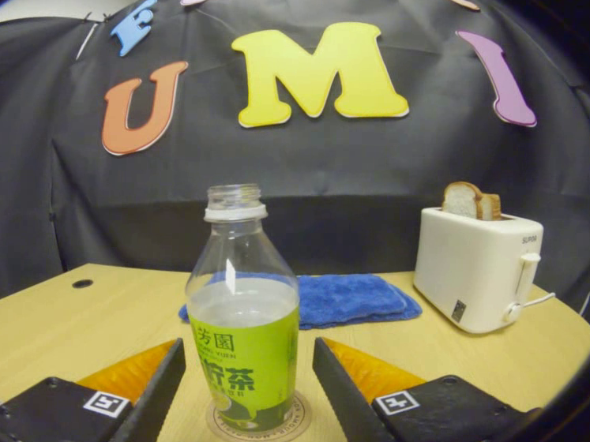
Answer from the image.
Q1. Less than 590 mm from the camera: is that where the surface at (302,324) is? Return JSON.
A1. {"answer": true}

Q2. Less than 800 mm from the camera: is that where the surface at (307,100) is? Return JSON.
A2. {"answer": true}

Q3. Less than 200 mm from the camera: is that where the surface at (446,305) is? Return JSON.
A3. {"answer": false}

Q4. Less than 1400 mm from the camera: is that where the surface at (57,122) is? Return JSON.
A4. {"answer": true}

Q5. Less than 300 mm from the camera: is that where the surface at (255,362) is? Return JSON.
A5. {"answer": true}

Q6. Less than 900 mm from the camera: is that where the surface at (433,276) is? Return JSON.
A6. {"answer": true}

